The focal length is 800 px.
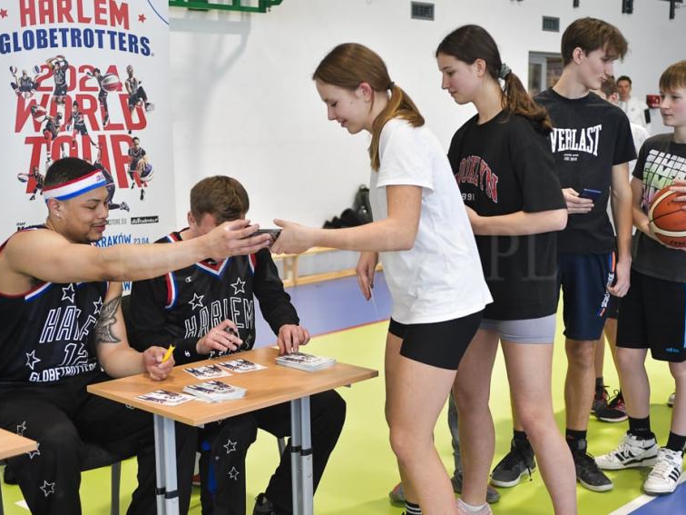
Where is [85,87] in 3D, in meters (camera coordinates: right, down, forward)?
(-1.56, -1.03, 4.85)

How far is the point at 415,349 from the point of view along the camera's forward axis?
90.0 inches

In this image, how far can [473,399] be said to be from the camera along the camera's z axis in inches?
112

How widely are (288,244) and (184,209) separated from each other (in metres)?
5.24

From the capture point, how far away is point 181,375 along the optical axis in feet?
8.41

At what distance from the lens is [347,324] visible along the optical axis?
634cm

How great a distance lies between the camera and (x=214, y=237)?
225 cm

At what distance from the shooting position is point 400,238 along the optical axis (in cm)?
216

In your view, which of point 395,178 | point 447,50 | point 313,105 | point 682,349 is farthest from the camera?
point 313,105

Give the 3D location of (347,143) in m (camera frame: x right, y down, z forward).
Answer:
(0.04, -1.22, 8.63)

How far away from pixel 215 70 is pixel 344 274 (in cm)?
241

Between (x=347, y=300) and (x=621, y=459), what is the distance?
3.87 m

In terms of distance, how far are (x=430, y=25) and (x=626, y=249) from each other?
21.2 feet

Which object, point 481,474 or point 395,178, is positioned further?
point 481,474

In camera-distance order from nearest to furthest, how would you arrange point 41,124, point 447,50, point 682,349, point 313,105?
point 447,50, point 682,349, point 41,124, point 313,105

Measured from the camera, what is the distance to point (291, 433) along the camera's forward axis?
8.68 ft

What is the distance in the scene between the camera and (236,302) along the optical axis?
2.97m

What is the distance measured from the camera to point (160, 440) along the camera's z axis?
2.28m

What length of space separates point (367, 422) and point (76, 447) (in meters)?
2.04

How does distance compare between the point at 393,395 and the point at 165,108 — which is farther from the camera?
the point at 165,108

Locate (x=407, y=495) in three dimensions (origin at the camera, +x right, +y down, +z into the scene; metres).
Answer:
(0.22, 0.81, 2.74)

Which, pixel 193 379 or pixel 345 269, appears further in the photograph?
pixel 345 269

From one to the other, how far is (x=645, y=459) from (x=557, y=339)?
8.23ft
